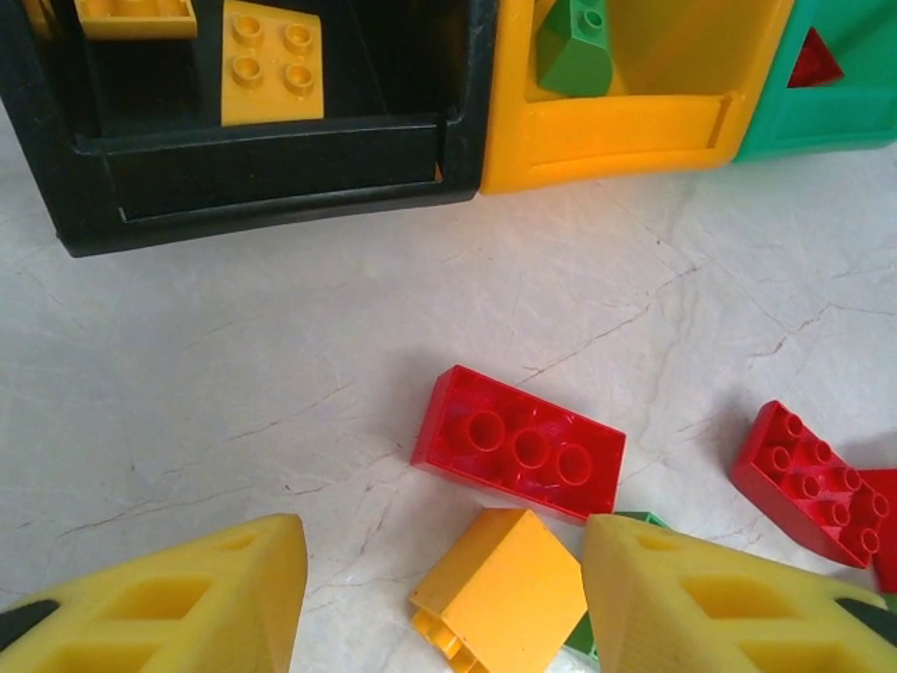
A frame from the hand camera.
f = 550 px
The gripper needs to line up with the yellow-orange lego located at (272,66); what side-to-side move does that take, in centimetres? 5.5 to the left
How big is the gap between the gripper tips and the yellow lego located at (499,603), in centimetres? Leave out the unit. 6.6
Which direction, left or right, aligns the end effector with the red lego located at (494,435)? right
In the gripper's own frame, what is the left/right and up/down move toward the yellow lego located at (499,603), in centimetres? 1.5 to the right, 5.5 down
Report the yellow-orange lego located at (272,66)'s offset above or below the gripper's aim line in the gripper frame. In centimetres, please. 7.4 up
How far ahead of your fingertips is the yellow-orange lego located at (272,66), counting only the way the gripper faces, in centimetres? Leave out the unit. 13.2
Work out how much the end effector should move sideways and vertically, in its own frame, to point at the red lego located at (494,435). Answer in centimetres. 1.6 to the right, 3.0 down
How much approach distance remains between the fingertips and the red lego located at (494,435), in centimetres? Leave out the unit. 7.2
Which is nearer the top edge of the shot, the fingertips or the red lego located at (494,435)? the red lego located at (494,435)
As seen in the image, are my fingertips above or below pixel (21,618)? above
